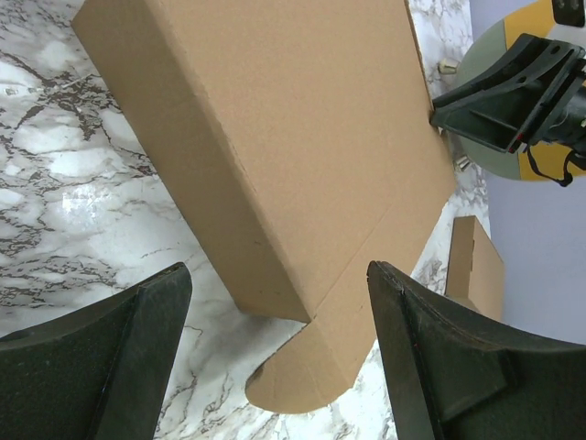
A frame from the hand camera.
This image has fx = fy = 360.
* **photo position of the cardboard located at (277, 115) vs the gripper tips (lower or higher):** Higher.
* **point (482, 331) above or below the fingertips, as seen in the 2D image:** Below.
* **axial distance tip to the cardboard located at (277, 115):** 7.4 cm.
